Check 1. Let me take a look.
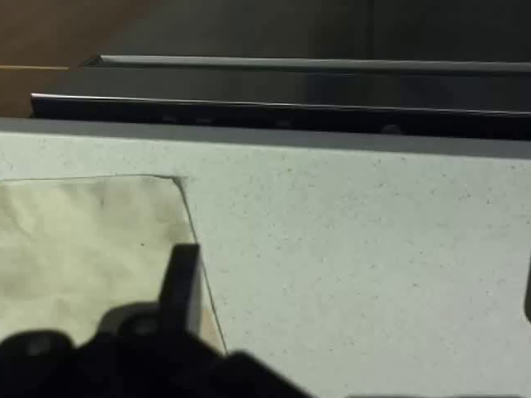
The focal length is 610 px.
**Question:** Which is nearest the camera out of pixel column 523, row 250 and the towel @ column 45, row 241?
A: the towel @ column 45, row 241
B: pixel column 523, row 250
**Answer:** B: pixel column 523, row 250

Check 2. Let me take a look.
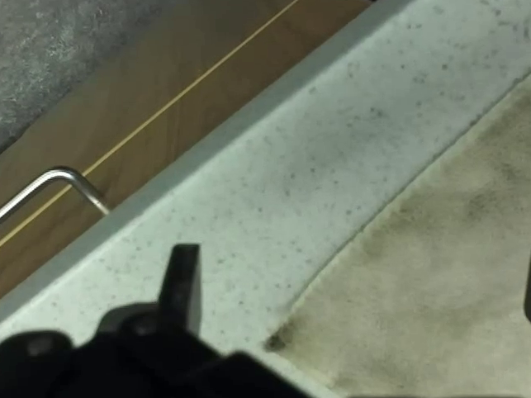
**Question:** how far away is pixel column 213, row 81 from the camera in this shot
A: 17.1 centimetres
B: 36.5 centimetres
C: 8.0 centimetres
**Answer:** B: 36.5 centimetres

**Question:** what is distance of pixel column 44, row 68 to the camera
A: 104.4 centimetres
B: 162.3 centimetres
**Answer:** A: 104.4 centimetres

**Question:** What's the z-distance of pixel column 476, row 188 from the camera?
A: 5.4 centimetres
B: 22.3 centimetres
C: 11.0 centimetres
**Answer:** B: 22.3 centimetres

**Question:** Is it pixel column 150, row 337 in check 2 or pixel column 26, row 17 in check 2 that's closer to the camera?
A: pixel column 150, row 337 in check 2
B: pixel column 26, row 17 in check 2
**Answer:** A: pixel column 150, row 337 in check 2

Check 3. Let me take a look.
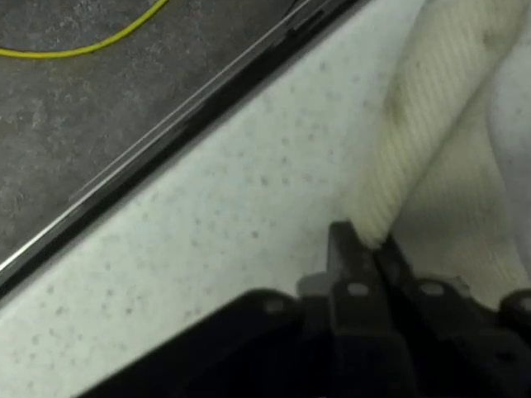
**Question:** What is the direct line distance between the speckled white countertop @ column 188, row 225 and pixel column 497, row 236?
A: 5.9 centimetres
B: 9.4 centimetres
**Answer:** B: 9.4 centimetres

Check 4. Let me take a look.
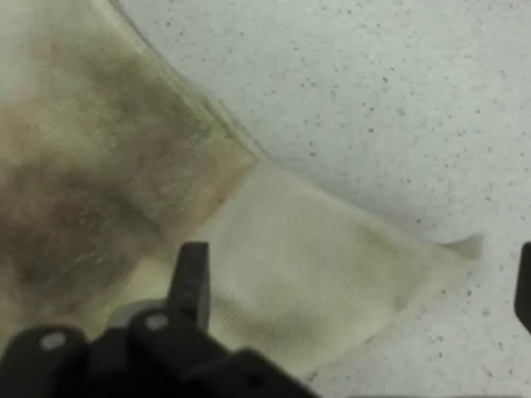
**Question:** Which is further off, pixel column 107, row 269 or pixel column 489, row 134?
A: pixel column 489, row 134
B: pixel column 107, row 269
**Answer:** A: pixel column 489, row 134

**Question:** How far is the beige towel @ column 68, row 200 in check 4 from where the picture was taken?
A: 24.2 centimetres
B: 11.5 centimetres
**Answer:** A: 24.2 centimetres

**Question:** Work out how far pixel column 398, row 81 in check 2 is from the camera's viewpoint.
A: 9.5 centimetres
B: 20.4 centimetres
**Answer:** B: 20.4 centimetres

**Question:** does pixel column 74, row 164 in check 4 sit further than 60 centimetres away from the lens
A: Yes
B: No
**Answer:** B: No

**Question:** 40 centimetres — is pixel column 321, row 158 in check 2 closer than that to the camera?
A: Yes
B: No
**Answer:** A: Yes

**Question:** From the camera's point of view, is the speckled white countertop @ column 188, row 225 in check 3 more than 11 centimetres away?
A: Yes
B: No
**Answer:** A: Yes

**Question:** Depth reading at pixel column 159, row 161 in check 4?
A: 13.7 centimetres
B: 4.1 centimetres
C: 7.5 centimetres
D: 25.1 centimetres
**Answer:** D: 25.1 centimetres

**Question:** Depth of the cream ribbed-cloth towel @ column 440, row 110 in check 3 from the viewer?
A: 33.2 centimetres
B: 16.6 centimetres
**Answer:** B: 16.6 centimetres

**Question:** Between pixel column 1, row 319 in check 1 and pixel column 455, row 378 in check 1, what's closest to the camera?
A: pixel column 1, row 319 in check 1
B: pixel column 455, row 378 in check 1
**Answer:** B: pixel column 455, row 378 in check 1

